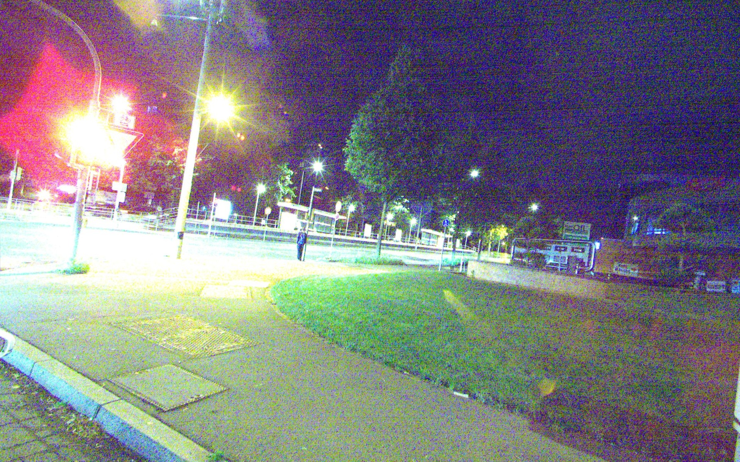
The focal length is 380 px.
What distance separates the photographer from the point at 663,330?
574cm

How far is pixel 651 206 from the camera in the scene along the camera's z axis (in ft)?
158

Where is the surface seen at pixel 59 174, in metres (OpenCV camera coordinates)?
(-37.36, -7.67, 45.58)

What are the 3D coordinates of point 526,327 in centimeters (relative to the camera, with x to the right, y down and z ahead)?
(225, 121, 553)

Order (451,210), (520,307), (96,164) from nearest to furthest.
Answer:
(520,307), (96,164), (451,210)

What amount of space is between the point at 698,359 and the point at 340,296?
542 cm

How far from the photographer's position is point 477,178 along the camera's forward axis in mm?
36421

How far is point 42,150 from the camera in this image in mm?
41556

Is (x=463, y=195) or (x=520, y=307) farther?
(x=463, y=195)

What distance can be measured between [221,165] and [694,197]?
69926 mm

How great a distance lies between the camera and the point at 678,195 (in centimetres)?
4423

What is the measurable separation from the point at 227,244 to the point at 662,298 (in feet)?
73.8

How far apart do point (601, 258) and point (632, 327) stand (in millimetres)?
59745

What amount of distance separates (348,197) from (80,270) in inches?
2495

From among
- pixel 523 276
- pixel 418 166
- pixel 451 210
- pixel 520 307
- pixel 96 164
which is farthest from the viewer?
pixel 451 210

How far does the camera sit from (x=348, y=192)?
72.3 meters

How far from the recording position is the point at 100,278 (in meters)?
8.28

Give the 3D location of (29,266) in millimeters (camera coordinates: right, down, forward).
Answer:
(-8114, 577, 9019)

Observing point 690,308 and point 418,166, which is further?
point 418,166

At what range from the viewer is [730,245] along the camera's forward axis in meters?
38.7

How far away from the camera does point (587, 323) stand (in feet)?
18.7

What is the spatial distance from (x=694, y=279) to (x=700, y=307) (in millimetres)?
3114

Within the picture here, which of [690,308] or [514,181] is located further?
[514,181]
